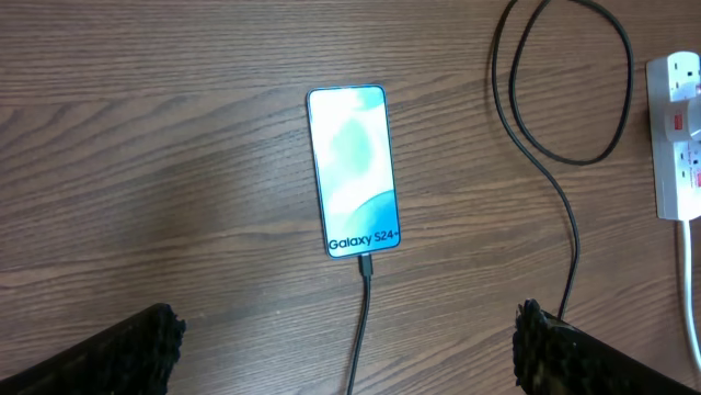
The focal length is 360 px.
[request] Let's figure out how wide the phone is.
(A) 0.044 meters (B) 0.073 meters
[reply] B
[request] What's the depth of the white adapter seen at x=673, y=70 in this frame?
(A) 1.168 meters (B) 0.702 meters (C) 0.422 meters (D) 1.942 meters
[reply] C
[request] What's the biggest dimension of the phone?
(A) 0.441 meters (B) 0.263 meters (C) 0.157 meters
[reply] C
